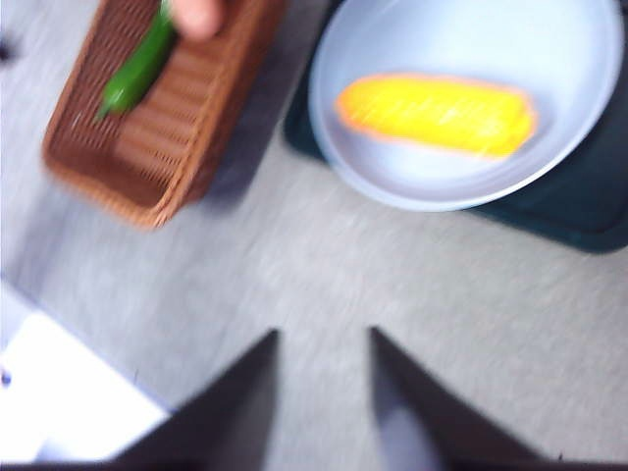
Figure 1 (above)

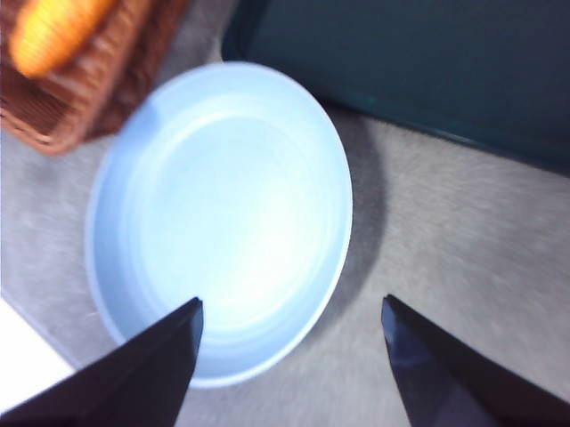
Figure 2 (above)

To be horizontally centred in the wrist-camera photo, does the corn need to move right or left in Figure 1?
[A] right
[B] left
[B]
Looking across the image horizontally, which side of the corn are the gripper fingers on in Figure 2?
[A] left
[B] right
[B]
